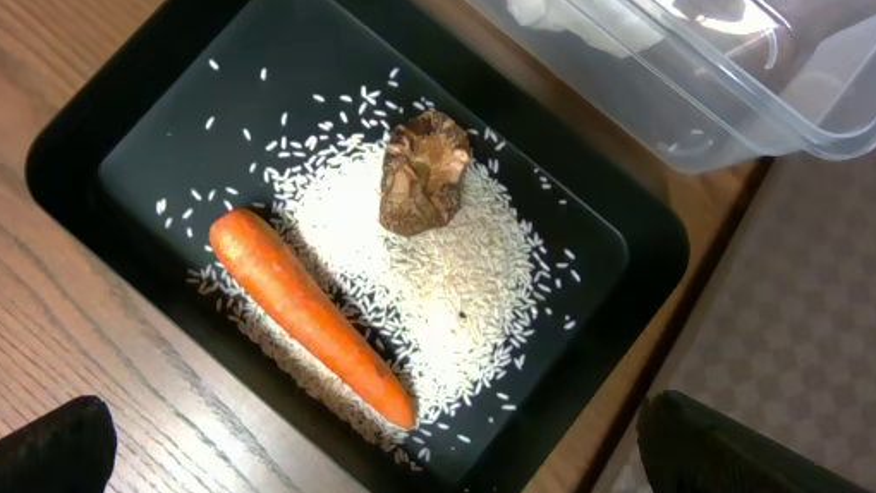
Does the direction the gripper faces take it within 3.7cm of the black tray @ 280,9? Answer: nope
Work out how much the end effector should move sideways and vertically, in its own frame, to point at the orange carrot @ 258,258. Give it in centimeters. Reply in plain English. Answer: Move 5.6cm left and 5.6cm down.
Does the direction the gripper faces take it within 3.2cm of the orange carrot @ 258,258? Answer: nope
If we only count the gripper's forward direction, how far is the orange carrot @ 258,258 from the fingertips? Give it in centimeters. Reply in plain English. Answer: Looks like 15.6cm.
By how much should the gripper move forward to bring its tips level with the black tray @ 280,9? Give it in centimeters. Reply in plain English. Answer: 25.6cm along the approach axis.
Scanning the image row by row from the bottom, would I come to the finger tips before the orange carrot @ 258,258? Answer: Yep.
